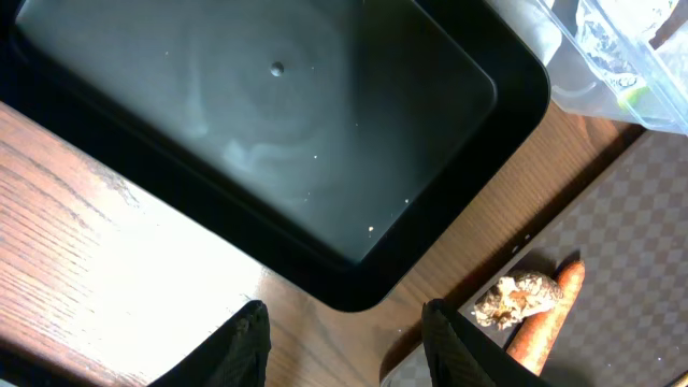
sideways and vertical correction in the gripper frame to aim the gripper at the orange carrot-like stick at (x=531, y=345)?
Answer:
right by 15 cm / down by 16 cm
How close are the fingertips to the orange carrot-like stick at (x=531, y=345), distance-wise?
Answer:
approx. 25 cm
